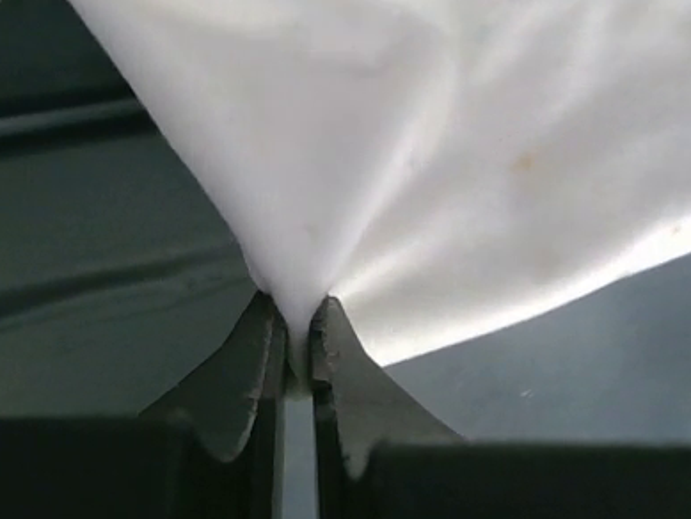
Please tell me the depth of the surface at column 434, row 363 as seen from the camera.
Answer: About 0.339 m.
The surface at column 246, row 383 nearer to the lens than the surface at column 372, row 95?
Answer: Yep.
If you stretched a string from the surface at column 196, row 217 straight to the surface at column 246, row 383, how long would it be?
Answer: About 0.138 m.
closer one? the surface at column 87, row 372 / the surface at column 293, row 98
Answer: The surface at column 293, row 98.
